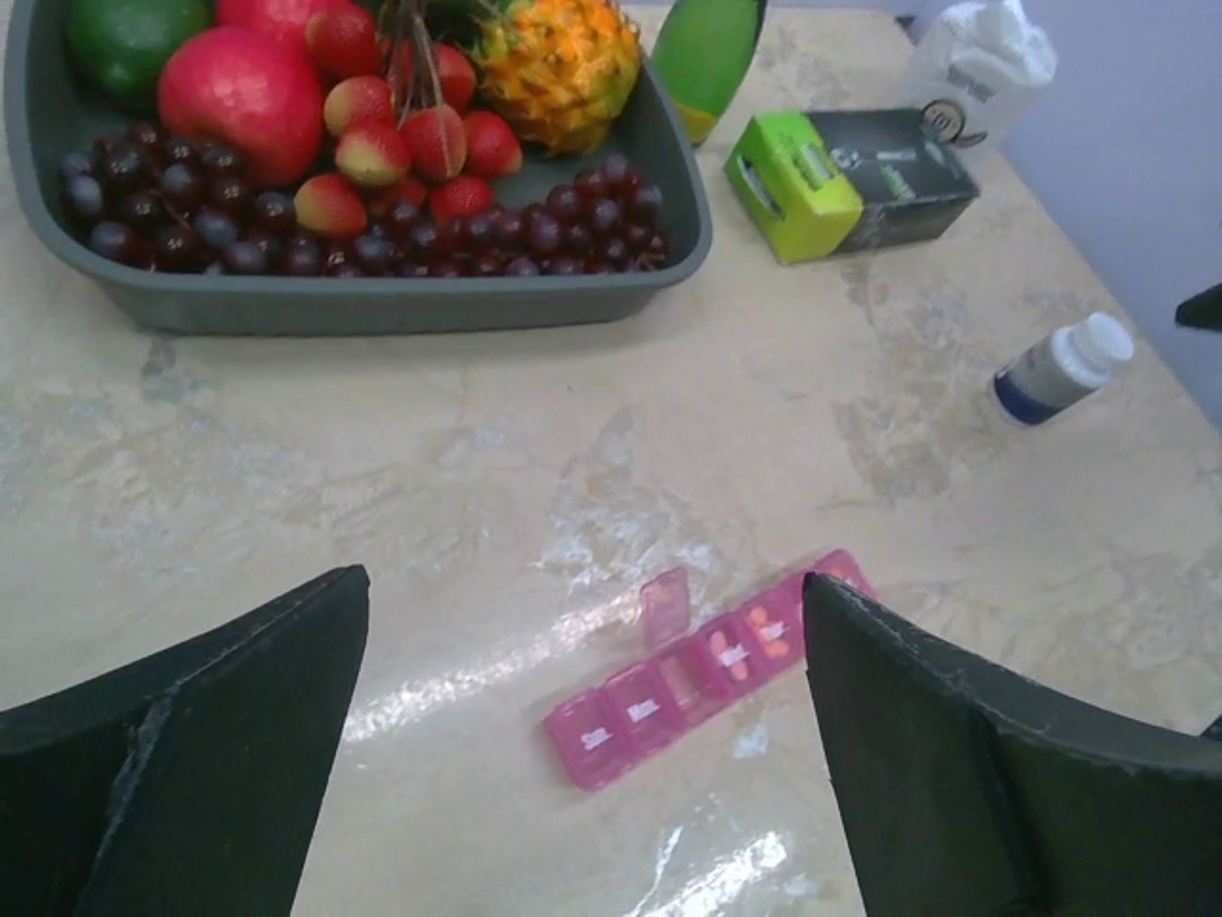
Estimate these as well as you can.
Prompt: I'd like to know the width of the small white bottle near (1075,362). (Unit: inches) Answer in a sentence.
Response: The physical width of the small white bottle near (1075,362) comes out to 1.9 in.

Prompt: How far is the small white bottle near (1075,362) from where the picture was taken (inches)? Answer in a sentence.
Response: The small white bottle near (1075,362) has a depth from the camera of 19.8 in.

